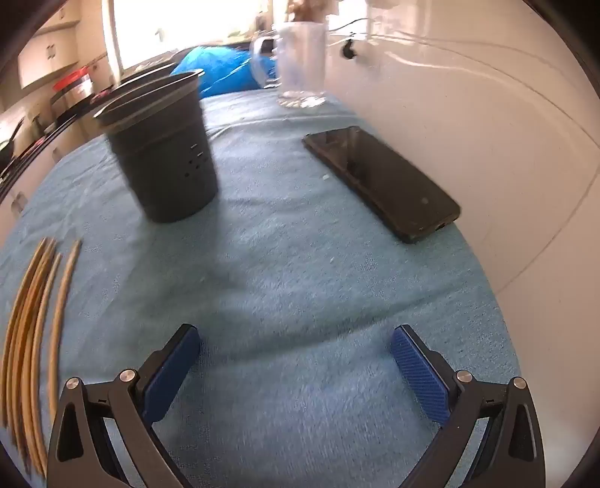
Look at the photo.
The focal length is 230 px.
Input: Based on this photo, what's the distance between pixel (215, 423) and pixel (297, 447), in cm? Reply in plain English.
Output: The actual distance between pixel (215, 423) and pixel (297, 447) is close to 4.1 cm.
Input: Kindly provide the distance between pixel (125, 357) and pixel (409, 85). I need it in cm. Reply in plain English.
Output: distance from pixel (125, 357) to pixel (409, 85) is roughly 48.5 cm
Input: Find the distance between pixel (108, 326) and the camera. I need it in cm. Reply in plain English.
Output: The distance from the camera to pixel (108, 326) is 11.0 cm.
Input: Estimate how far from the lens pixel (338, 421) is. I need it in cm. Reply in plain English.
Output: From the lens, pixel (338, 421) is about 8.7 cm away.
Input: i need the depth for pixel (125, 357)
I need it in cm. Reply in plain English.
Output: Pixel (125, 357) lies at roughly 10.1 cm from the camera.
